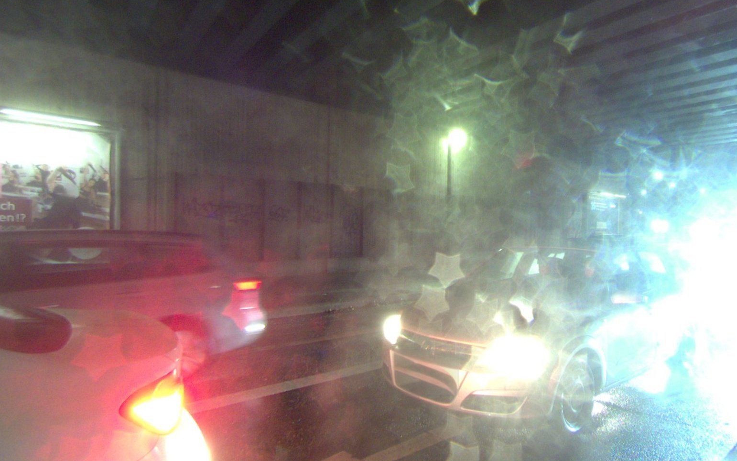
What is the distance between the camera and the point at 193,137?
36.1 feet

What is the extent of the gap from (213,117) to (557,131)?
13.1 m

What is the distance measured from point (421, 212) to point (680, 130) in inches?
415

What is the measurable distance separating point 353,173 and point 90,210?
6703mm

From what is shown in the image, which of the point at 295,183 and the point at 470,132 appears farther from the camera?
the point at 470,132

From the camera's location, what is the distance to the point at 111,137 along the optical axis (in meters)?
9.85

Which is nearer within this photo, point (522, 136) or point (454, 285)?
point (454, 285)

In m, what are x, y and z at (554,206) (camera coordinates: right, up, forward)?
(8.41, 1.05, 21.05)

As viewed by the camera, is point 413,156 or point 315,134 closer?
point 315,134

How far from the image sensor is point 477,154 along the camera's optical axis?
57.5 feet

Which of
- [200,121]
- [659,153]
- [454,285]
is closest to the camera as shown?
[454,285]

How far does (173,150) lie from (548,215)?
16.0 meters

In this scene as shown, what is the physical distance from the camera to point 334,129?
530 inches

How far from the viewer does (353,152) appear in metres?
13.9

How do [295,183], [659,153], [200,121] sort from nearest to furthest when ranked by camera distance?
[200,121] → [295,183] → [659,153]

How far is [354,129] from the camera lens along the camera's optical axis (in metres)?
13.9

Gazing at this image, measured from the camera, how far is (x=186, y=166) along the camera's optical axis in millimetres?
10913

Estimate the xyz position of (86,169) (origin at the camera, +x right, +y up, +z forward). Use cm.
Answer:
(-550, 116, 960)

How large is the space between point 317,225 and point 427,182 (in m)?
4.57

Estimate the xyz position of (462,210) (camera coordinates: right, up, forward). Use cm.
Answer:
(343, 70, 1706)

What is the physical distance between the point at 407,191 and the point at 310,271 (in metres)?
4.33

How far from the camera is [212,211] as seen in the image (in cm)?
1128

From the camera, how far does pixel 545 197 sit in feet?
67.7
